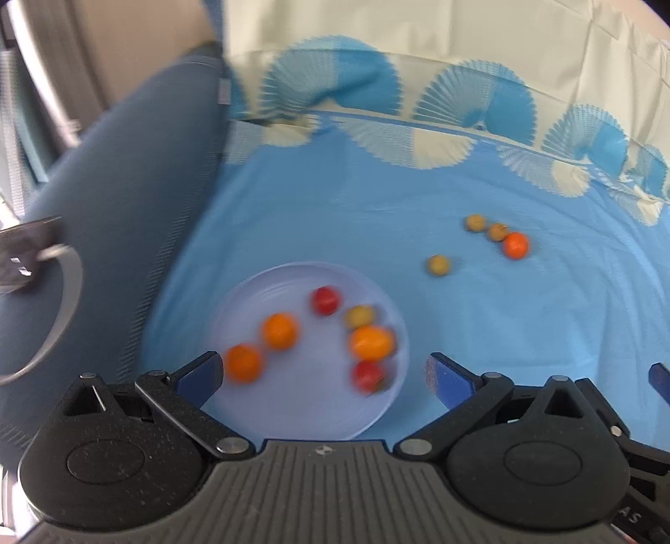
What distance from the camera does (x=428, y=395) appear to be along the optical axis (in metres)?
0.283

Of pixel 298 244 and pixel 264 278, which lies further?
pixel 298 244

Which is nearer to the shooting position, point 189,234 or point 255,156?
point 189,234

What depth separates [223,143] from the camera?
1.587ft

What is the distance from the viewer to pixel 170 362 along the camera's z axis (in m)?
0.297

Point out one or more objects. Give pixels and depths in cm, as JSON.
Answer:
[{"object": "pale plate", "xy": [251, 293], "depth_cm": 32.8}]

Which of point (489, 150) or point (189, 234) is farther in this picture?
point (489, 150)

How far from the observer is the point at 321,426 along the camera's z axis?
0.867ft

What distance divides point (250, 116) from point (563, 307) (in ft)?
1.922

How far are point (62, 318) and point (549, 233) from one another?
59.8cm

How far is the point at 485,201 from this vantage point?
1.391ft

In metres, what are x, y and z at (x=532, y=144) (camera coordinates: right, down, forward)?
(0.426, -0.282, 0.499)

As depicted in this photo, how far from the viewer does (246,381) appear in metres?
0.277

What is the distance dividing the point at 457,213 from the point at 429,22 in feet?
1.117

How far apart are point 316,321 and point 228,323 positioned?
9.1cm

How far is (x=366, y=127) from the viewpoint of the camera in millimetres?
495

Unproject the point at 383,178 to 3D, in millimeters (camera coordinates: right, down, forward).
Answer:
(85, -153, 446)

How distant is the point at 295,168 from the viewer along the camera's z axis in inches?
18.02
